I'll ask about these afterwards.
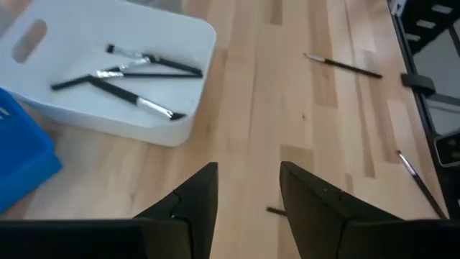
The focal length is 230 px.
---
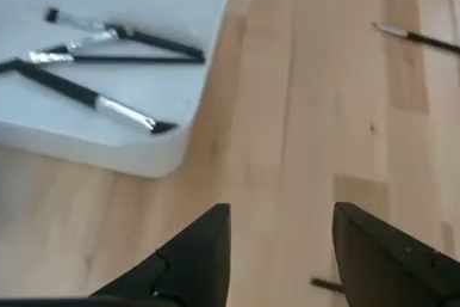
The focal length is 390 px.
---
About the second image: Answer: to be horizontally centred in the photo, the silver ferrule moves right.
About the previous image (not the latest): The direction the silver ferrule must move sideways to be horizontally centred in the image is right.
